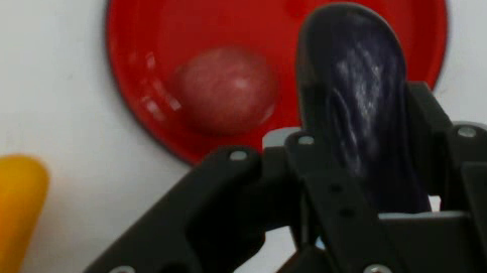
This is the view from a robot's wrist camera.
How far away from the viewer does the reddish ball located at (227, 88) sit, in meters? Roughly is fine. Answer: Close to 0.39 meters.
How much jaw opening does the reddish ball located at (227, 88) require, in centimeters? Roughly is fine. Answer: Looks like 6 centimeters.
